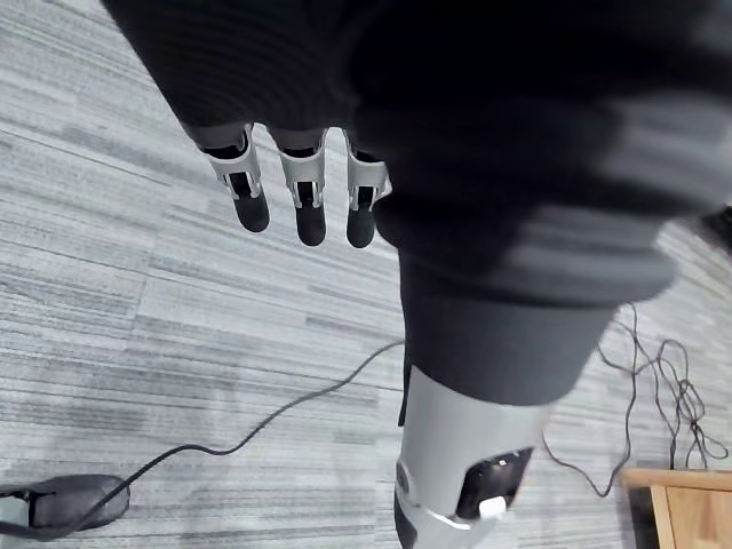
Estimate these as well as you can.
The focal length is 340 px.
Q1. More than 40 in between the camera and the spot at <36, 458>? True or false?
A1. False.

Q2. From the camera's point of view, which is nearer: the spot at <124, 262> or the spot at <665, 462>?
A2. The spot at <124, 262>.

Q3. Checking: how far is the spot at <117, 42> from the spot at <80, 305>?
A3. 20.6 in.

